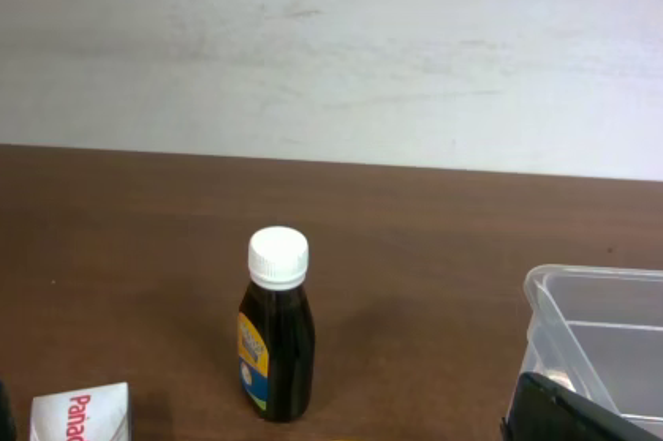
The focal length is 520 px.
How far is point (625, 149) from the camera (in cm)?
57.9
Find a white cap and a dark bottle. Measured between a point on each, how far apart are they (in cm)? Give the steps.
White cap: pixel (280, 250), depth ≈ 25.4 cm
Dark bottle: pixel (276, 321), depth ≈ 26.2 cm
Offset across the image ≈ 3.7 cm
Depth offset = 26.2 − 25.4 = 0.8 cm
Total distance = √(offset across the image² + depth offset²) = √(3.7² + 0.8²) = 3.8 cm
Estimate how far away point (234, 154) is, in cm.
64.4
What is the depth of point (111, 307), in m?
0.383
